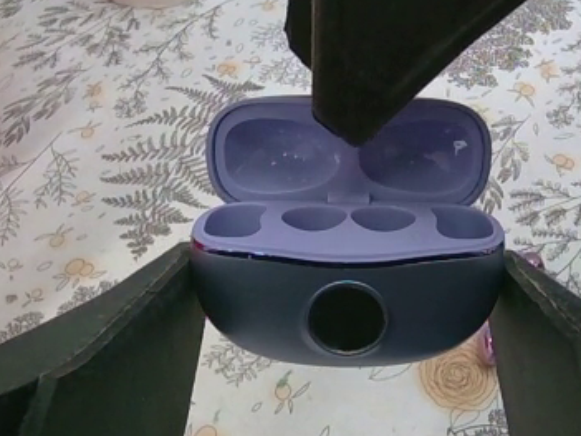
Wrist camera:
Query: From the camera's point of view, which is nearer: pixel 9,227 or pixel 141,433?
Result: Pixel 141,433
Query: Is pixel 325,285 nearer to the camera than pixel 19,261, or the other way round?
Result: Pixel 325,285
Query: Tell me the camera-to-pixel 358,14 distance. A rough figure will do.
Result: 11cm
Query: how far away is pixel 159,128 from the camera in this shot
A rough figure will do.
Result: 45cm
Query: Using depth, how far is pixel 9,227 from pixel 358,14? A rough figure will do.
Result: 35cm
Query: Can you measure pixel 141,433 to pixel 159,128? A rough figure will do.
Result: 36cm
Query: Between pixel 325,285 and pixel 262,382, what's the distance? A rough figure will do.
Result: 23cm
